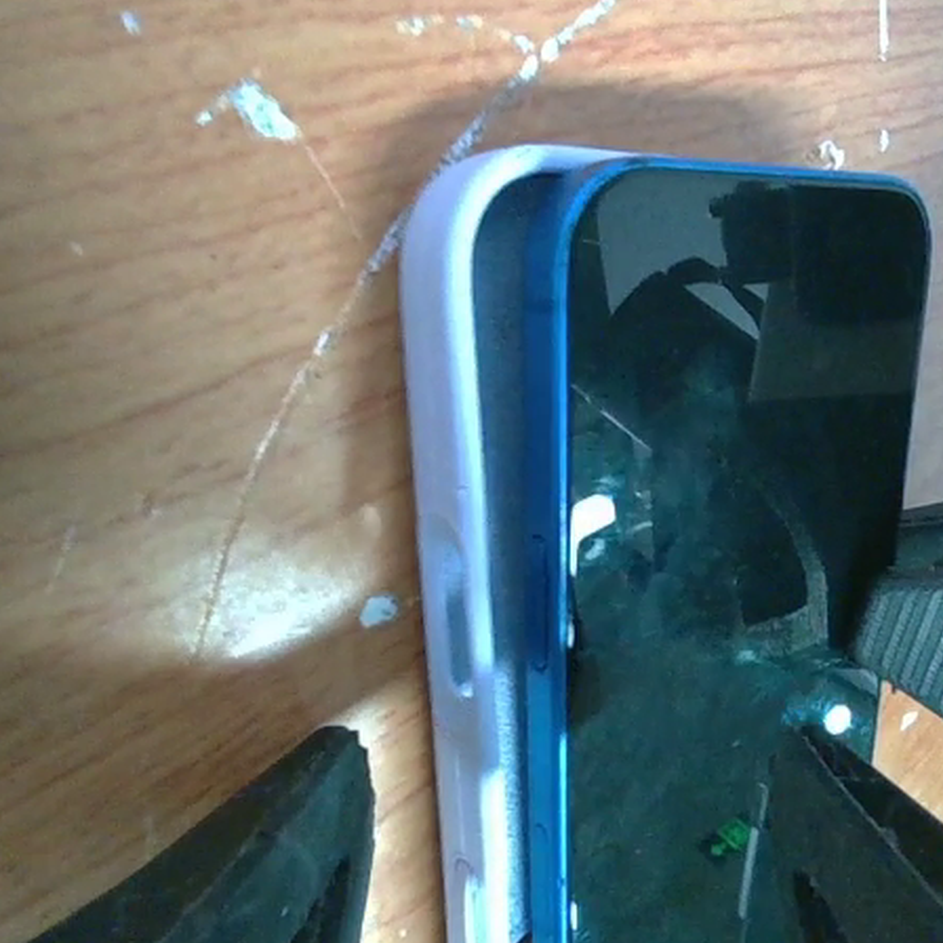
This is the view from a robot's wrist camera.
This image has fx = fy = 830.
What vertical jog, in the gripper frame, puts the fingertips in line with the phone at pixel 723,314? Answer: 47 millimetres up
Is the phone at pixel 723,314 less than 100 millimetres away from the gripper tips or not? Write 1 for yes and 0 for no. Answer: 1
